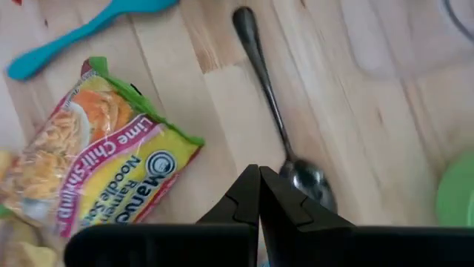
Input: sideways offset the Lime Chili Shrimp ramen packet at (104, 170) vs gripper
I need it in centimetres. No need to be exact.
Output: 11 cm left.
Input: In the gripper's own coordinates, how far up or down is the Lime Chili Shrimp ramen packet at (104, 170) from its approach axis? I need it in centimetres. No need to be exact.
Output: 3 cm down.
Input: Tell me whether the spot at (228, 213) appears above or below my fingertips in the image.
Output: Below.
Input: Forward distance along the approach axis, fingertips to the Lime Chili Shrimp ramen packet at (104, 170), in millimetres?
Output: 59 mm.
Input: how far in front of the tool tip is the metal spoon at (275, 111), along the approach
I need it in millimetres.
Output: 107 mm.
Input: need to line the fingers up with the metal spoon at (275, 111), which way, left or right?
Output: Right.
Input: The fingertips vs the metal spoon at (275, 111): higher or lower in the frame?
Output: Lower.
